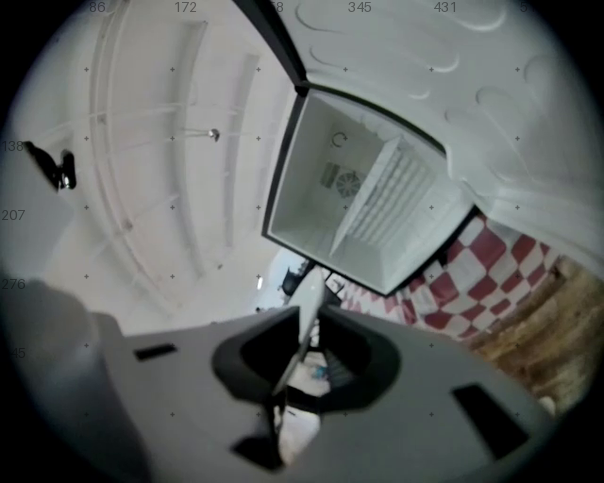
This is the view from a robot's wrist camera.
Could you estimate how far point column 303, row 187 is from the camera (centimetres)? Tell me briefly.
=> 47.7 cm.
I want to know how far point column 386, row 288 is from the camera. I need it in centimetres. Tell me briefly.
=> Somewhere near 38.9 cm.
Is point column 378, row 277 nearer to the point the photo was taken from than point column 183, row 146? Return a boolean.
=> true
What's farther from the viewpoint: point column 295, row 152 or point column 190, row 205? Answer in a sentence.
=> The farther one is point column 190, row 205.
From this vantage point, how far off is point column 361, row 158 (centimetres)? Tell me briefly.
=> 40.5 cm.
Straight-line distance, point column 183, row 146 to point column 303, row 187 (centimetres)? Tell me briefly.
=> Roughly 301.3 cm.
